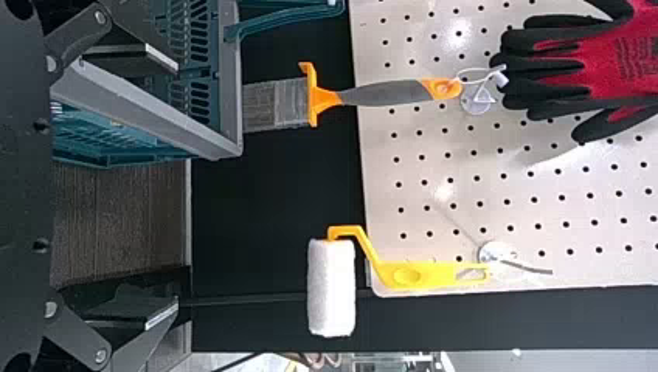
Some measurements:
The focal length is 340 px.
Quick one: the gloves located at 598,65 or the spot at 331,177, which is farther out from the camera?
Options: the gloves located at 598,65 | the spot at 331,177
the spot at 331,177
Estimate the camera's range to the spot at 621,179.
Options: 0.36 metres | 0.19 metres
0.36 metres
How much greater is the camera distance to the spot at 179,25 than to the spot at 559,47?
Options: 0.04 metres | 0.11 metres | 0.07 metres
0.07 metres
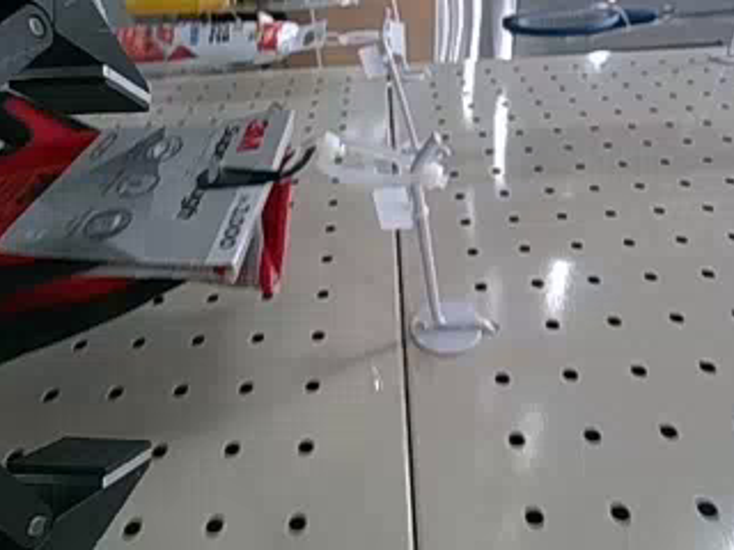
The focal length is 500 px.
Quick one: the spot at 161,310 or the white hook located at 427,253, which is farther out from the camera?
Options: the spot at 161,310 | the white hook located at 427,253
the spot at 161,310
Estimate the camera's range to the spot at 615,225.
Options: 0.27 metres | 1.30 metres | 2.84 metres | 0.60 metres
0.27 metres
